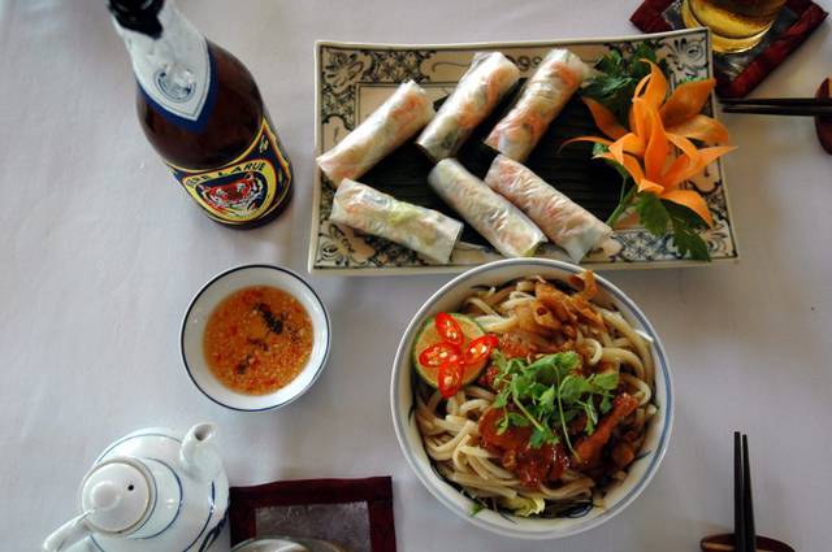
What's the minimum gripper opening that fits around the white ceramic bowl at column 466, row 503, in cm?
17.3 cm
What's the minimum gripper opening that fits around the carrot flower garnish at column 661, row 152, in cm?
11.4 cm
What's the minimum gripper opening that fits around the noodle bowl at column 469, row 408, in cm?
17.5 cm
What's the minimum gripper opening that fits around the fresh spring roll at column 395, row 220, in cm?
2.8 cm
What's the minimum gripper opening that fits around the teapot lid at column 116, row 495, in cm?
4.5 cm
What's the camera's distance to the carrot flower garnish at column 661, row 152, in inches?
21.9 in
